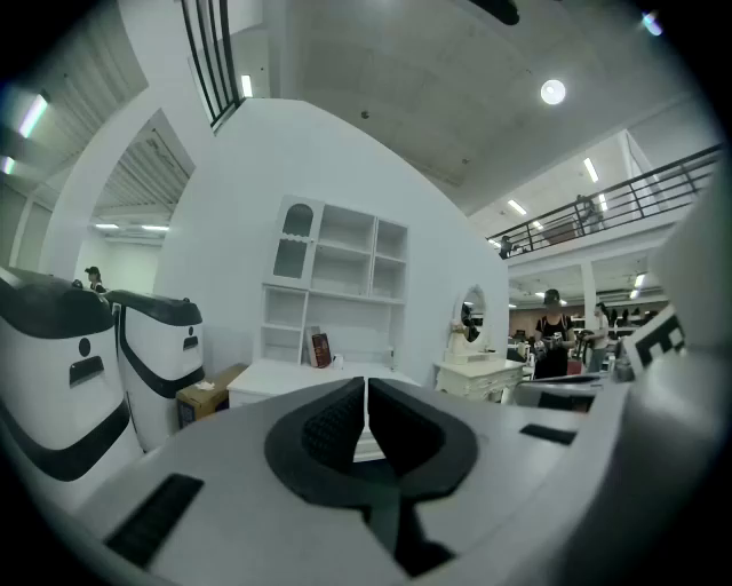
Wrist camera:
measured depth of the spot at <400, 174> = 173 centimeters
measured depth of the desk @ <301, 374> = 93 centimeters
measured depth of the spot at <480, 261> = 196 centimeters
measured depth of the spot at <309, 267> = 110 centimeters
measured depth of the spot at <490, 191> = 423 centimeters
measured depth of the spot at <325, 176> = 146 centimeters
